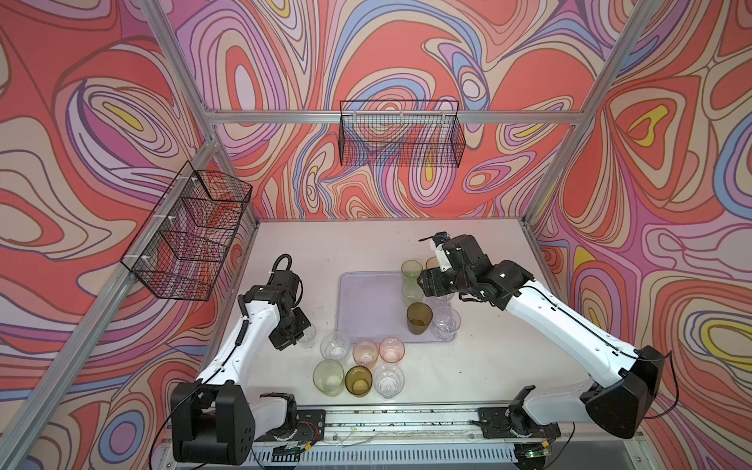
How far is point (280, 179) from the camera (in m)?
1.113
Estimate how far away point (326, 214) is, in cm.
125.3
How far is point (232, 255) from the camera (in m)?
1.106
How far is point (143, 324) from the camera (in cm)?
68.8
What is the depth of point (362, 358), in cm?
86.3
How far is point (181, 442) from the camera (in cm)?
40.8
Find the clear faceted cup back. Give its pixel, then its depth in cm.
(447, 323), 92.2 cm
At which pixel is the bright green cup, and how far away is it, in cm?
(412, 268), 97.9 cm
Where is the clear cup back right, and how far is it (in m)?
(438, 301), 0.967 m
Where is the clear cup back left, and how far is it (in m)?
(336, 345), 0.869 m
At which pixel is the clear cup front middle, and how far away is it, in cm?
(389, 379), 82.4 cm
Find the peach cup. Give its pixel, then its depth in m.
(366, 353), 0.862 m
